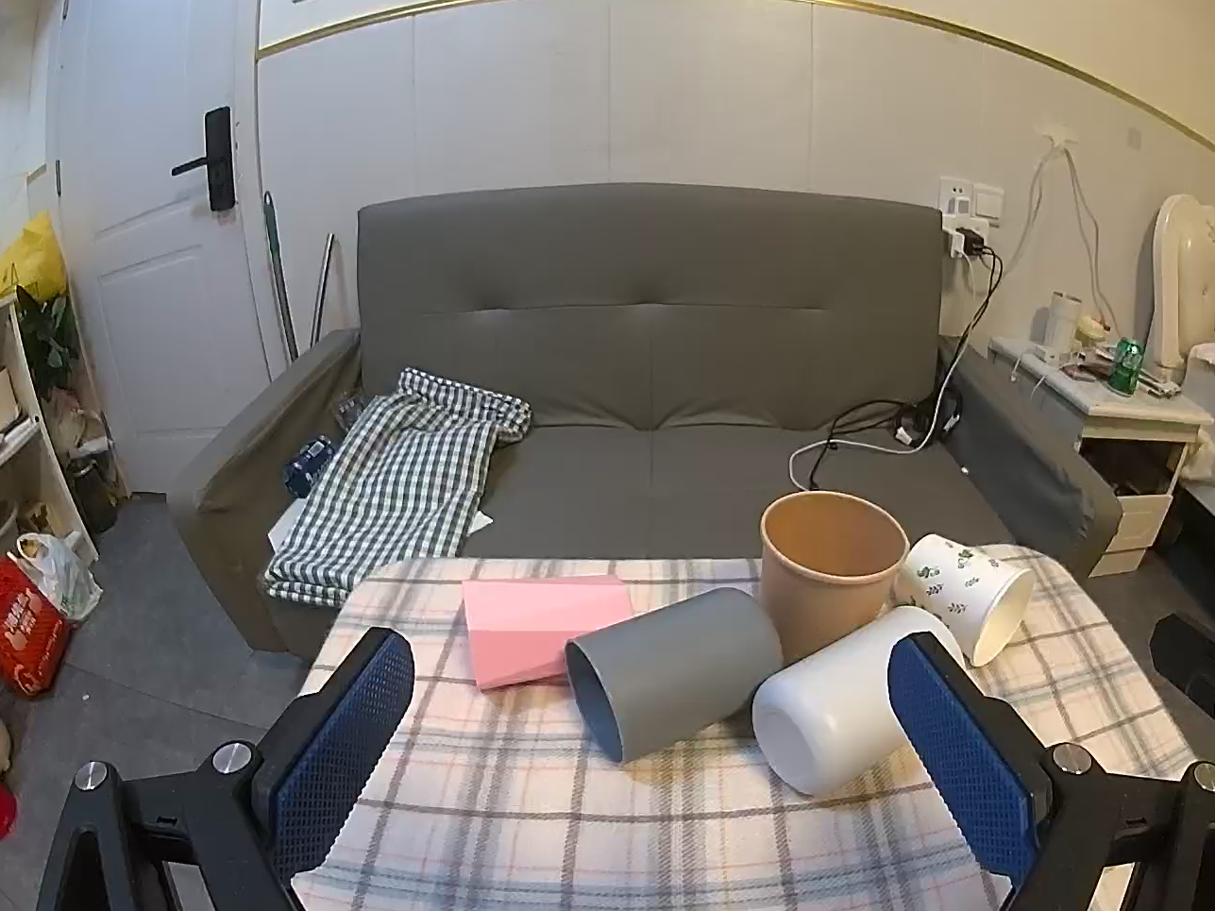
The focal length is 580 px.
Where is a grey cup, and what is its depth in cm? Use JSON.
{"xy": [676, 685], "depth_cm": 26.8}
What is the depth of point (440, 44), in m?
0.88
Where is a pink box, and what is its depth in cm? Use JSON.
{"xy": [544, 627], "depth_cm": 30.4}
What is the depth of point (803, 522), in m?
0.36
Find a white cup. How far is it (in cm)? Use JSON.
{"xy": [846, 702], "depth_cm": 24.8}
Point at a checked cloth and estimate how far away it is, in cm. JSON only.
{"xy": [397, 485], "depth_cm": 82.5}
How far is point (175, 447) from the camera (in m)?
1.32
